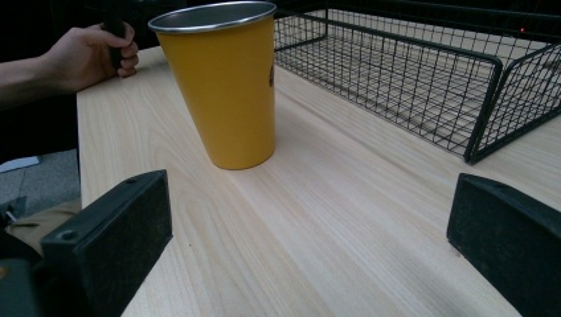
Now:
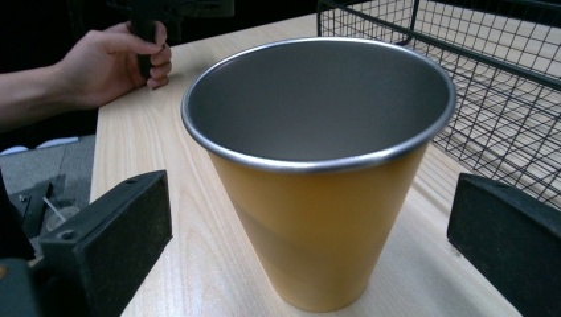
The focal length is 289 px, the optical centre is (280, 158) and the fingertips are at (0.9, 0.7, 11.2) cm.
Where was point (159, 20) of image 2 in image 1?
[127, 21]
